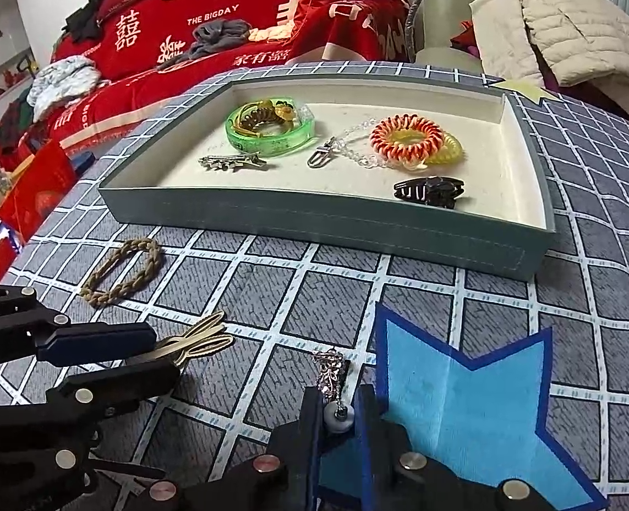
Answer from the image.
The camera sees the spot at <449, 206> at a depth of 0.177 metres.
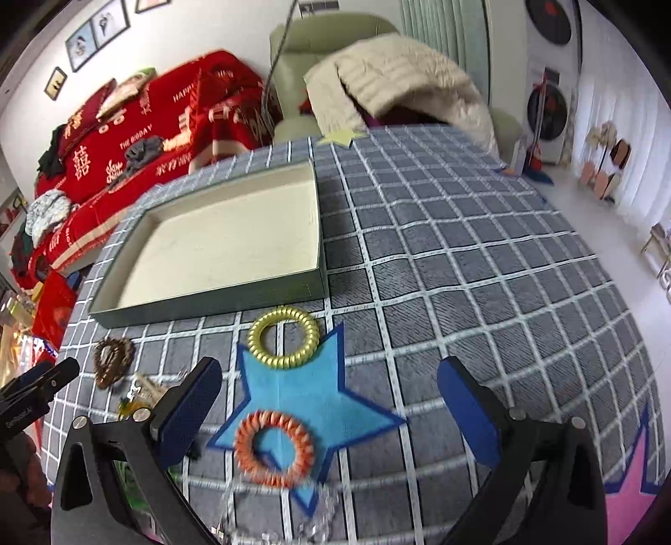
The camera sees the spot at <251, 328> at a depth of 0.197 metres.
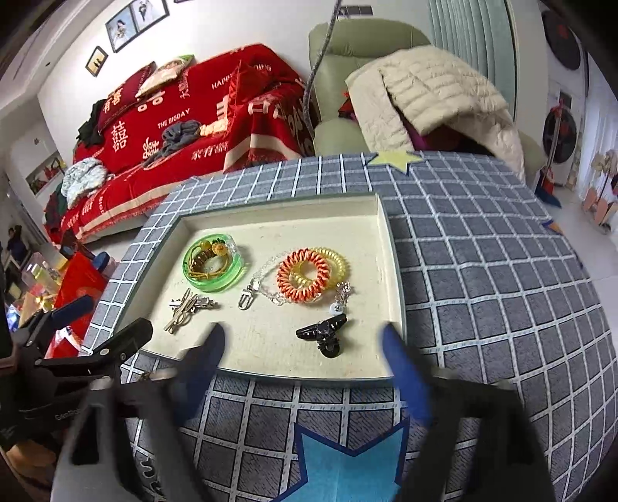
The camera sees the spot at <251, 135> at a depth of 0.811 metres.
